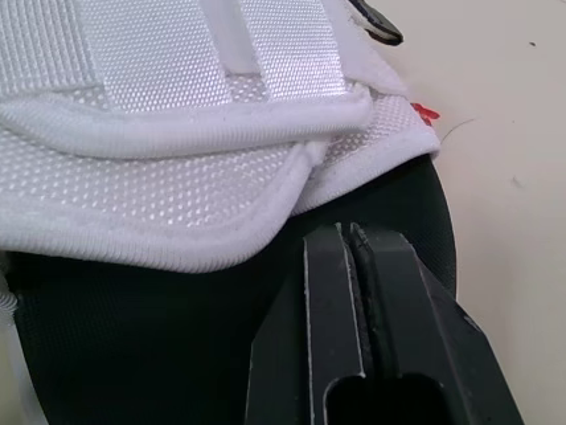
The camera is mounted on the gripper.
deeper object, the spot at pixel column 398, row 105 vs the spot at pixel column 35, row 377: The spot at pixel column 398, row 105
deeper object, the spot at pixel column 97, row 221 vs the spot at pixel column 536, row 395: The spot at pixel column 536, row 395
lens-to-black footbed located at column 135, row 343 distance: 3.6 in
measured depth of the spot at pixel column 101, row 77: 3.6 in
